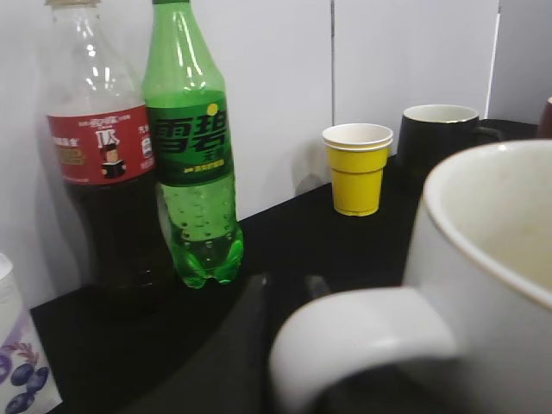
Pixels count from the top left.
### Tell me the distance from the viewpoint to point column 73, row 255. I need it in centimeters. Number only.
34.4

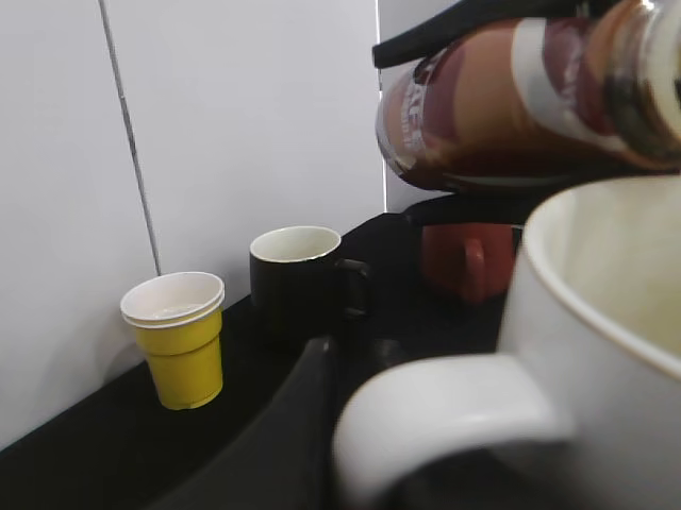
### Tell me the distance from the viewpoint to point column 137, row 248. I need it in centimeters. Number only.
44.2

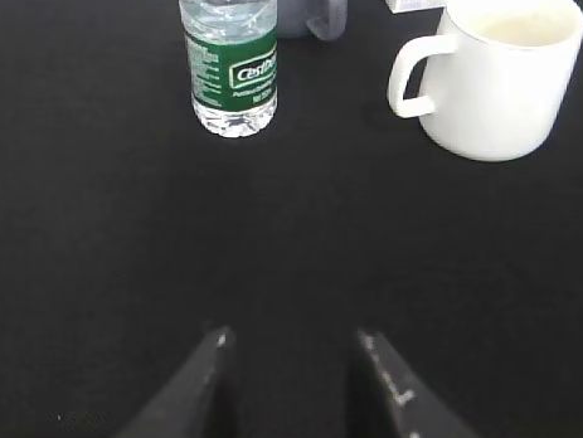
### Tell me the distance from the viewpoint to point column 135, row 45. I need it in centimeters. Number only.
49.0

